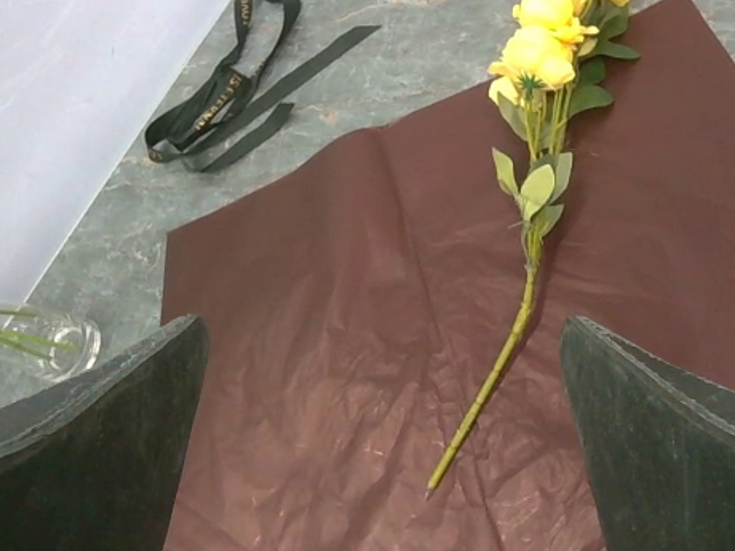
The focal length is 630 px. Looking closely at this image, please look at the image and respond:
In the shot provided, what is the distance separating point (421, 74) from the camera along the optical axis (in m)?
0.581

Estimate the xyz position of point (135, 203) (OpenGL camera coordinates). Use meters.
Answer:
(-0.258, 0.080, -0.699)

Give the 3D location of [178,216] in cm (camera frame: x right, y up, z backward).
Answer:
(-19.8, 6.2, -65.7)

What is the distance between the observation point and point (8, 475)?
7.5cm

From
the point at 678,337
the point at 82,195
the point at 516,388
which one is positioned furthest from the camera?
the point at 82,195

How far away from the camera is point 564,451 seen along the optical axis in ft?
1.305

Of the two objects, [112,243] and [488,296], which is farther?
[112,243]

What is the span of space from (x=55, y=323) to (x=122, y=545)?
2.076 ft

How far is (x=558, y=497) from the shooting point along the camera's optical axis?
389mm

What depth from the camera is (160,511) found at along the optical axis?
0.406 ft

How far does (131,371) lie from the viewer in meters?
0.110

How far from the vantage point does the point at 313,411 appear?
49.1 centimetres

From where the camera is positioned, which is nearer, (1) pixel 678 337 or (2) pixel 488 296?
(1) pixel 678 337

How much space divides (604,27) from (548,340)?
254 millimetres

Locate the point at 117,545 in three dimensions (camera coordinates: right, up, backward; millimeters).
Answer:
(-41, -44, -105)

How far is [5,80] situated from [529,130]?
0.577 meters

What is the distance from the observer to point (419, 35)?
602 mm

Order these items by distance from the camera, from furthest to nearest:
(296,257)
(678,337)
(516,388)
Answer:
(296,257) → (516,388) → (678,337)

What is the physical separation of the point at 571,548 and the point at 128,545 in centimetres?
33.3

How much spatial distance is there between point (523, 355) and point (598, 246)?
95mm

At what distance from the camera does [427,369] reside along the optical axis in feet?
1.513

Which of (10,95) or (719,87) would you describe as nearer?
(719,87)

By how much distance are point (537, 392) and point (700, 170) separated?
0.194m
